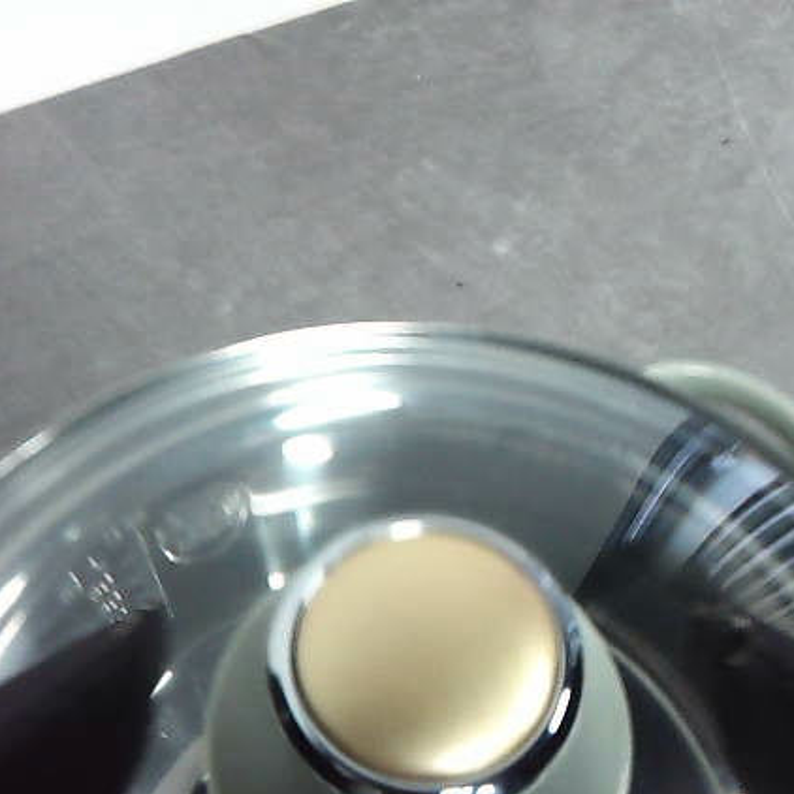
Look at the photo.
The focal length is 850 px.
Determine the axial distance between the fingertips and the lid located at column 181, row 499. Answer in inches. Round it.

About 3in along the axis.

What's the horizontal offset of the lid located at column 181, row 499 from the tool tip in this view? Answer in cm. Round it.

6cm to the left.

